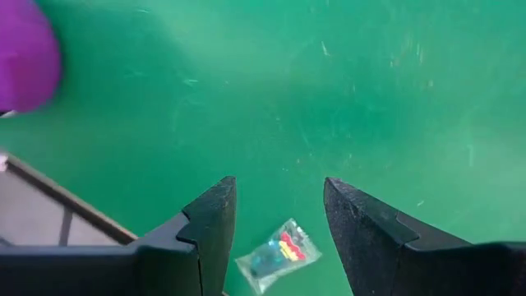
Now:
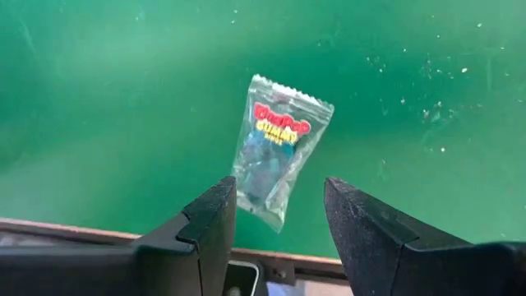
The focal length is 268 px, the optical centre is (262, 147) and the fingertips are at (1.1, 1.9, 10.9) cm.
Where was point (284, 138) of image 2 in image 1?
[290, 256]
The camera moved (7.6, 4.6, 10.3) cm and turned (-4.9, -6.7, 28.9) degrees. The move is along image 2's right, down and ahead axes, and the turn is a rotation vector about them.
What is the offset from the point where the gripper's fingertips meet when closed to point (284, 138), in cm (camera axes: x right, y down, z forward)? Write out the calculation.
Match in image 1: (290, 256)
Lens distortion: small
Corrected for the turn = (290, 256) rotated by (4.9, 6.7, -28.9) degrees = (364, 199)
Parallax in x = 364 - 284 = 80 px
Pixels from centre = 364 - 262 = 102 px
Depth = (focal length * move right - pixels from centre * move ahead) / parallax = (268 * 7.6 - 102 * 10.3) / 80 = (2036.8 - 1050.6) / 80 = 986.2 / 80 = 12.3 cm
Right of the camera = (x - centre x) * depth / focal length = (284 - 262) * 12.3 / 268 = 1.0 cm
Down from the camera = (y - centre y) * depth / focal length = (138 - 147) * 12.3 / 268 = -0.4 cm
From the fingertips = (right, down, depth) - fingertips = (1.0, -0.4, 12.3) - (1.1, 1.9, 10.9) = (-0.1, -2.3, 1.4) cm
Would closing now pinch that exact spot? no
